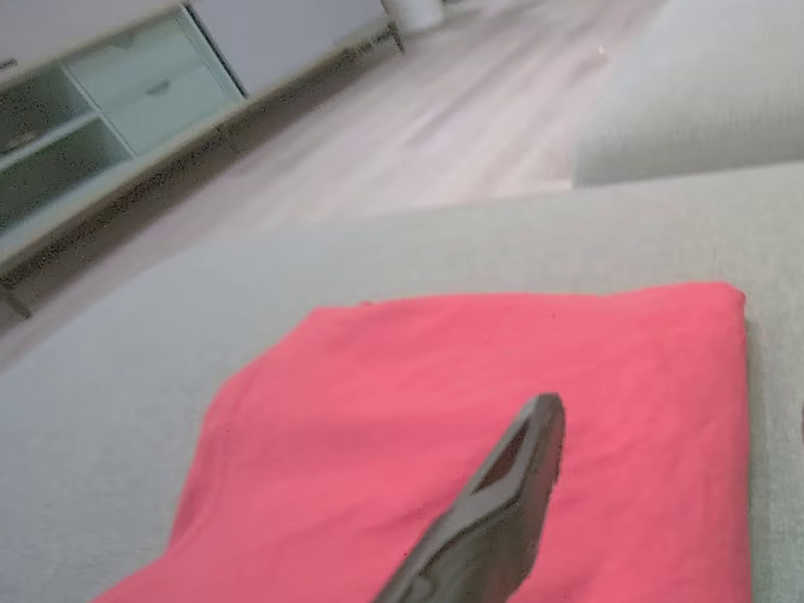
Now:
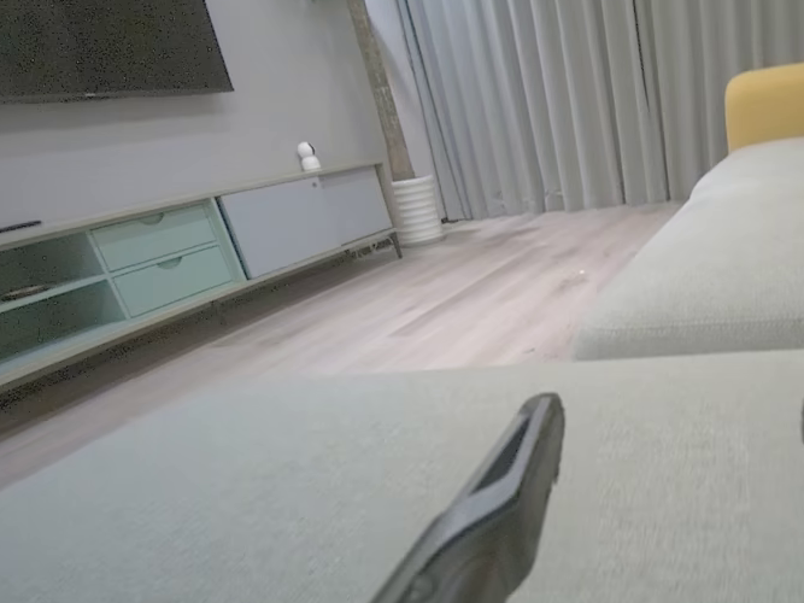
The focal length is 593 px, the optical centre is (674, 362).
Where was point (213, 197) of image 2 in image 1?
[183, 5]
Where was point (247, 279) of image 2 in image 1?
[244, 96]
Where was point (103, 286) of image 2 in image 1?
[98, 124]
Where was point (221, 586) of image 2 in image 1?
[139, 542]
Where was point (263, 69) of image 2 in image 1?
out of view
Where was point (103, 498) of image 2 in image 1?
[46, 412]
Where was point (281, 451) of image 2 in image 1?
[219, 343]
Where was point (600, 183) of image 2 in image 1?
out of view
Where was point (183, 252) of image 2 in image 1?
[169, 75]
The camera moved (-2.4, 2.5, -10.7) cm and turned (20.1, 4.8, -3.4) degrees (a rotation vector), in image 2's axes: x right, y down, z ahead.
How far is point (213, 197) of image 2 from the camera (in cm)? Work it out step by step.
Match in image 1: (183, 5)
Lens distortion: too large to triangulate
Depth by eye ≈ 211.0 cm
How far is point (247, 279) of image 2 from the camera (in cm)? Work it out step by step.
Match in image 1: (244, 96)
Lens distortion: too large to triangulate
Depth by eye ≈ 224.6 cm
